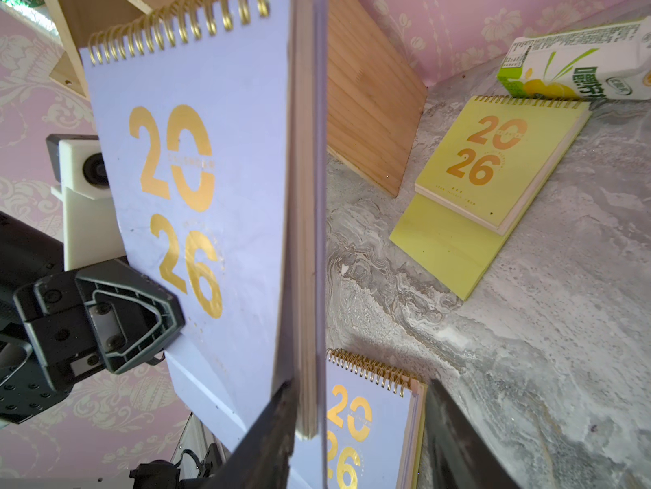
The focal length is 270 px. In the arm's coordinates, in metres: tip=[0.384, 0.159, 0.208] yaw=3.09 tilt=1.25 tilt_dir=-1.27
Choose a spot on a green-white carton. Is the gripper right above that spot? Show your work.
Green-white carton: pixel (599, 55)
Going straight down, the gripper lands at: (542, 432)
Error right in the picture ≈ 0.148 m
Error up in the picture ≈ 0.242 m
Picture right, in the arm's axes = (cos(yaw), sin(yaw)) = (cos(3.09), sin(3.09)) = (-0.999, 0.052)
Picture up, in the arm's axes = (-sin(yaw), cos(yaw)) = (-0.052, -0.999)
Move = error right × picture right + error up × picture up = 0.148 × (-0.999, 0.052) + 0.242 × (-0.052, -0.999) = (-0.160, -0.234) m
Target = tip + move = (0.384, 0.159) + (-0.160, -0.234) = (0.224, -0.075) m
Distance to move = √((-0.160)² + (-0.234)²) = 0.283 m
Lined up (within 0.02 m)? 0.283 ≥ 0.02, so no
